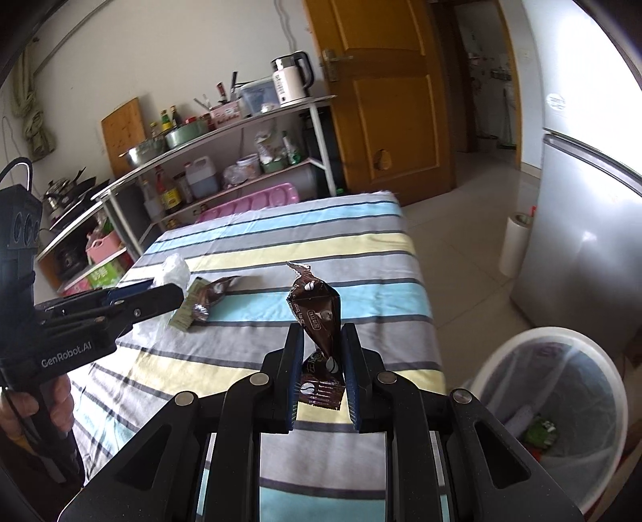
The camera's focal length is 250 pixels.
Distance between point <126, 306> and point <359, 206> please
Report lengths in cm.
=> 37.7 cm.
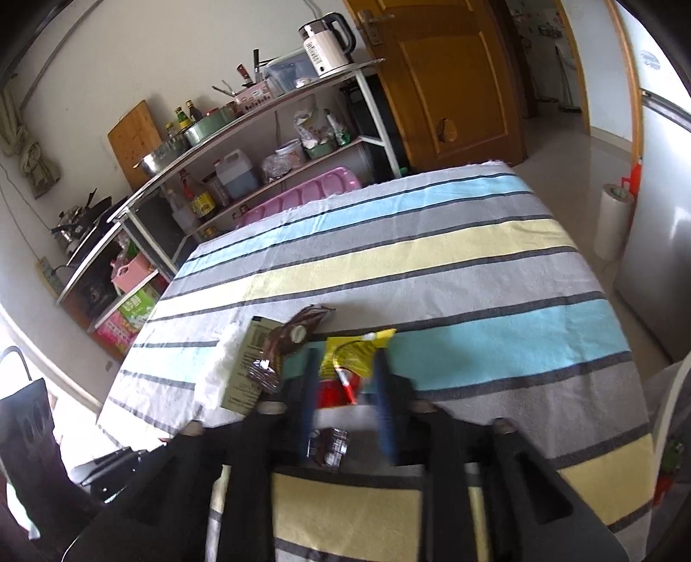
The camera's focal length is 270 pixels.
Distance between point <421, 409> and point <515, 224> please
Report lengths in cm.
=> 20.8 cm.
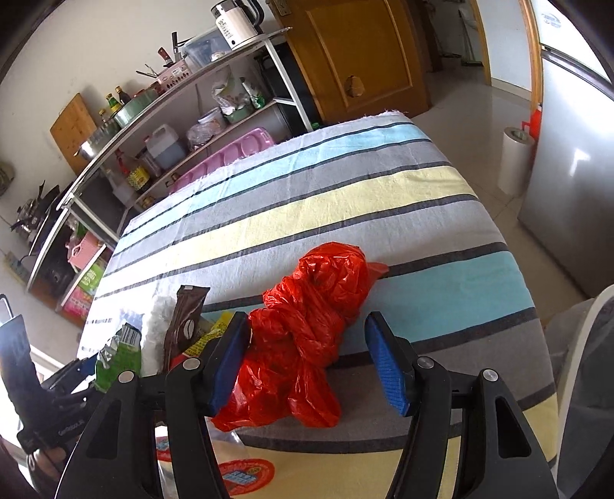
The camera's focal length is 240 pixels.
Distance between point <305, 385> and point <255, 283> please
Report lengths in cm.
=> 10.3 cm.
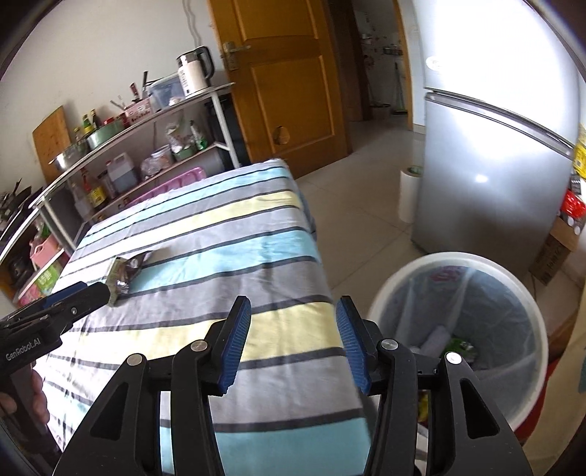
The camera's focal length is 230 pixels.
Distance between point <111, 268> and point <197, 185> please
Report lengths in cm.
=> 26.0 cm.
